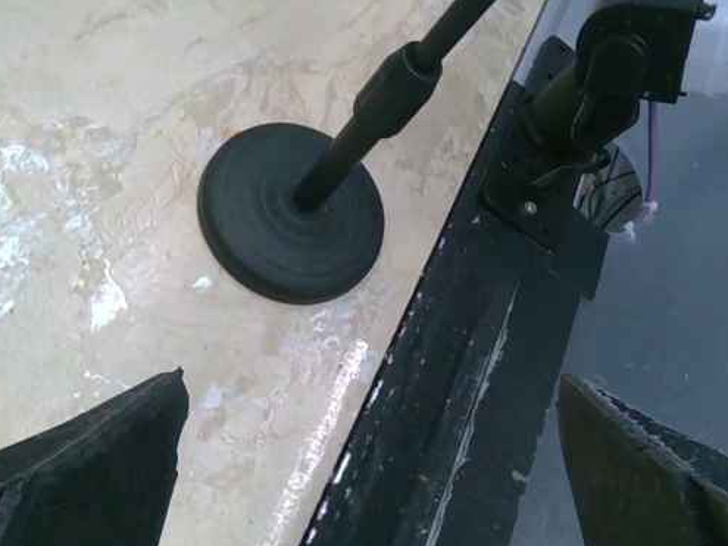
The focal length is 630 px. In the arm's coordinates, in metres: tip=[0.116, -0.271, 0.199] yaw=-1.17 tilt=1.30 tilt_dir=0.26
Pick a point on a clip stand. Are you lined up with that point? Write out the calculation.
Clip stand: pixel (288, 202)
Spot straight below the gripper: (204, 478)
Offset right in the picture ≈ 0.023 m
Offset up in the picture ≈ 0.147 m
Picture right, in the arm's axes = (cos(yaw), sin(yaw)) = (cos(-1.17), sin(-1.17)) = (0.390, -0.921)
Picture up, in the arm's axes = (-sin(yaw), cos(yaw)) = (0.921, 0.390)
Move = offset right × picture right + offset up × picture up = 0.023 × (0.390, -0.921) + 0.147 × (0.921, 0.390) = (0.144, 0.036) m
New position = tip + move = (0.116, -0.271) + (0.144, 0.036) = (0.260, -0.235) m
Distance to move = √(0.144² + 0.036²) = 0.148 m
Lined up (within 0.02 m)? 0.148 ≥ 0.02, so no
